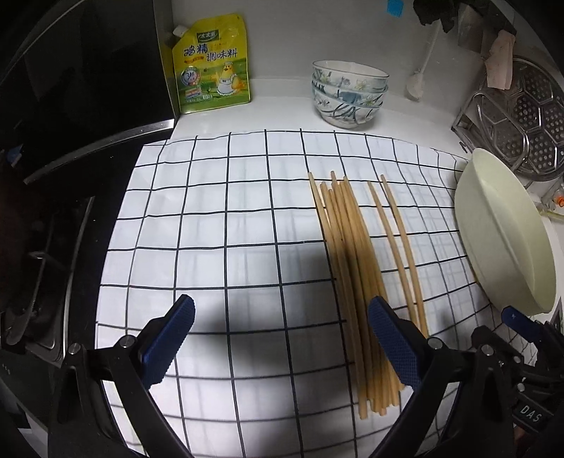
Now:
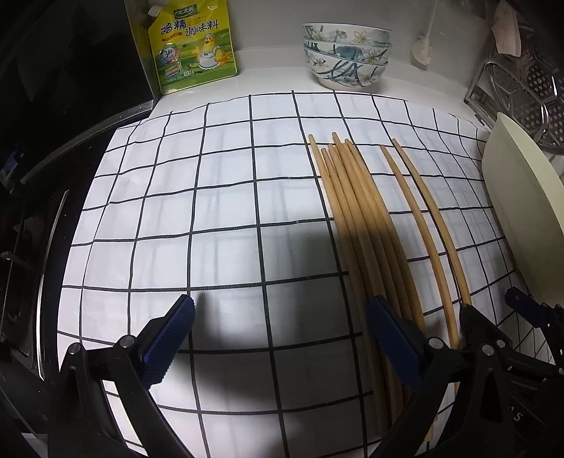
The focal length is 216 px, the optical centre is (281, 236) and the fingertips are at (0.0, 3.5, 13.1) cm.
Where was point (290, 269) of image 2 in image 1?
[298, 276]
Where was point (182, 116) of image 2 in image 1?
[207, 143]
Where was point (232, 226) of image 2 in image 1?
[257, 243]
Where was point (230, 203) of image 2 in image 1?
[255, 225]
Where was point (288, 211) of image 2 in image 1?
[297, 234]
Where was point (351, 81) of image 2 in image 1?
[349, 120]
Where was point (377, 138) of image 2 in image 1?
[366, 174]
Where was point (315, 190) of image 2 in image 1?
[316, 218]
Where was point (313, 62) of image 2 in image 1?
[319, 101]
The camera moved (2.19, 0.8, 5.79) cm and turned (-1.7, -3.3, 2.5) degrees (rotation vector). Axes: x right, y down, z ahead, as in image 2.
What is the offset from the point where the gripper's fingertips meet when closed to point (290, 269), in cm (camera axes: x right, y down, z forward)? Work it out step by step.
Match in image 1: (298, 276)
Lens distortion: small
With the camera's turn undone = (298, 276) rotated by (1.7, 3.3, -2.5) degrees = (312, 269)
Parallax in x = 312 - 290 = 22 px
Pixels from centre = 312 - 281 = 31 px
Depth = (focal length * move right - pixels from centre * move ahead) / parallax = (216 * 2.19 - 31 * 5.79) / 22 = (473.04 - 179.49) / 22 = 293.55 / 22 = 13.3 cm
Right of the camera = (x - centre x) * depth / focal length = (290 - 281) * 13.3 / 216 = 0.6 cm
Down from the camera = (y - centre y) * depth / focal length = (269 - 236) * 13.3 / 216 = 2.0 cm
From the fingertips = (right, down, depth) - fingertips = (0.6, 2.0, 13.3) - (0.0, 3.5, 13.1) = (0.6, -1.5, 0.2) cm
Between the fingers? maybe
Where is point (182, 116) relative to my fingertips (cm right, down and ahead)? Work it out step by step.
Match in image 1: (207, 143)
Lens distortion: too large to triangulate
Depth by eye ~ 19.1 cm
Right of the camera ~ -10.8 cm
Down from the camera ~ -13.1 cm
From the fingertips = (right, down, depth) - fingertips = (-10.8, -13.1, 19.1) - (0.0, 3.5, 13.1) = (-10.8, -16.6, 6.0) cm
Between the fingers? no
